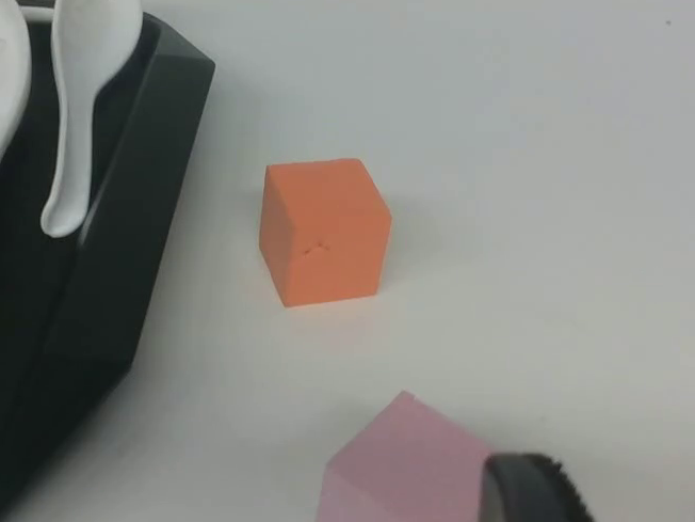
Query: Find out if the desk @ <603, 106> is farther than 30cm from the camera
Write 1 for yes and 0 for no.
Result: 1
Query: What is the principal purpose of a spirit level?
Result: A spirit level is used to determine whether a surface is perfectly horizontal or vertical.
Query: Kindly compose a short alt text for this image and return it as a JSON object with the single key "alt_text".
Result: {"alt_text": "Colored blocks on a pale surface beside a dark tray containing white utensils"}
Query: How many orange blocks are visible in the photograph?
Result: One orange block
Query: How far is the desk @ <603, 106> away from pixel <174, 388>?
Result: About 26.8cm, straight-line.
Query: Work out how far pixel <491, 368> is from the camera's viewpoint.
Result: It's 33.0cm away.
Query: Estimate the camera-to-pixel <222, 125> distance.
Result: It's 41.9cm away.
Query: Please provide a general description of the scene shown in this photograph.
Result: The photograph shows a pale, smooth surface on which an orange block and a pink block are resting. A dark tray holding white, spoon-like utensils occupies the left side, and part of a dark gripper finger is visible at the lower edge beside the pink block.
